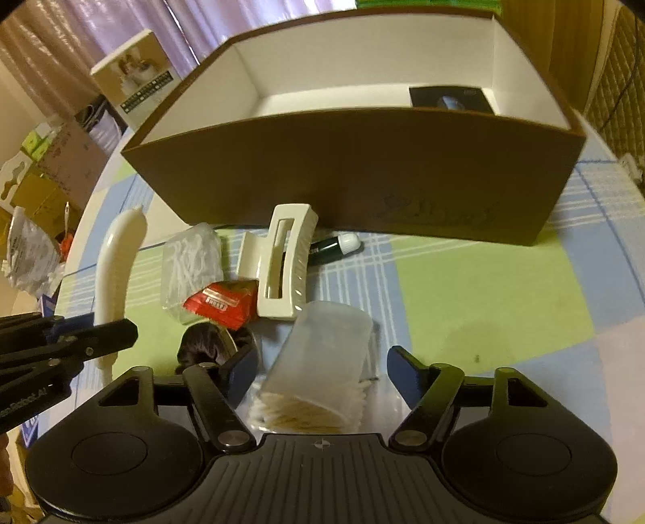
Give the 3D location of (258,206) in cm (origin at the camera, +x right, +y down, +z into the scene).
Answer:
(-5.1, -6.3, 24.7)

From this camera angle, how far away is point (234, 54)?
316 millimetres

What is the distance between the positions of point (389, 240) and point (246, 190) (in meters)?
0.122

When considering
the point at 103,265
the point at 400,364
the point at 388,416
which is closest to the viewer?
the point at 400,364

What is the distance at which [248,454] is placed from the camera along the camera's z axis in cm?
5.2

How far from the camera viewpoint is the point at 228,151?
190mm

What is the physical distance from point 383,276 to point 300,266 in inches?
2.57

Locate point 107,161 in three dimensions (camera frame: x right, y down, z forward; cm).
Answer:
(-98.3, -55.4, 106.7)

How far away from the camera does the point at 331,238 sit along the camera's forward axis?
237 millimetres

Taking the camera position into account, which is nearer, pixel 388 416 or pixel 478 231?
pixel 388 416

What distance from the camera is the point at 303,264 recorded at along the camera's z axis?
213 mm

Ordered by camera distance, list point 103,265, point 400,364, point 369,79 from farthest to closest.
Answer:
point 369,79
point 103,265
point 400,364

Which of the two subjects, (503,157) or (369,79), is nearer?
(503,157)

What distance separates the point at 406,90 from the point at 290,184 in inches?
9.59

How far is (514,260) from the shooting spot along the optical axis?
0.661 ft

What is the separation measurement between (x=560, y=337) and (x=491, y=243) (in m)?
0.094

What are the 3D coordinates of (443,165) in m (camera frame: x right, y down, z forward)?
(0.074, -0.068, 0.159)

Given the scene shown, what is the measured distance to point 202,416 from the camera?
65 millimetres

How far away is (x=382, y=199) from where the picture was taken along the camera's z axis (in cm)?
20.4

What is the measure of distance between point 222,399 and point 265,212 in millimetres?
201

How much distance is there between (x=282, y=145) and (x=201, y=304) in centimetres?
11.9

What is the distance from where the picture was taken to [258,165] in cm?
19.8

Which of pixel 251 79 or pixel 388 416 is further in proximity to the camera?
pixel 251 79
